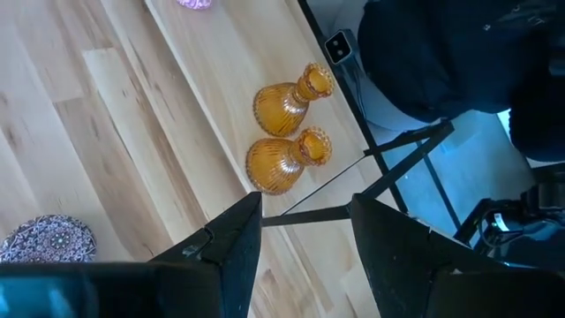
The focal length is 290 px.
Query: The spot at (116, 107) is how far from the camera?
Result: About 31.8cm.
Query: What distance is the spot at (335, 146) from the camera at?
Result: About 41.3cm.
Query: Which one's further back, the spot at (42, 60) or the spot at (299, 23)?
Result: The spot at (299, 23).
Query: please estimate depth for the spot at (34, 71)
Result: About 28.6cm.
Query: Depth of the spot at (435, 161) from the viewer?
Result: About 219.5cm.
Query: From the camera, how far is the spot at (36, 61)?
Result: About 28.9cm.
